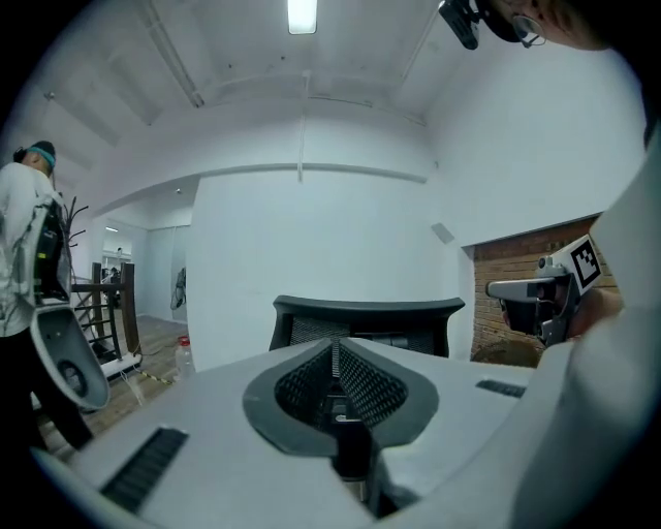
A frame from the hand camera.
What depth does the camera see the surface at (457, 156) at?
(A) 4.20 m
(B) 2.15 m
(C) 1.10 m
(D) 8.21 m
(C) 1.10 m
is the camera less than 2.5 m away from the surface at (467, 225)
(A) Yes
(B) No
(A) Yes
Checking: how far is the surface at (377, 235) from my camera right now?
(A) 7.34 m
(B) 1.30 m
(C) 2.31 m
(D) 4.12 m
(B) 1.30 m
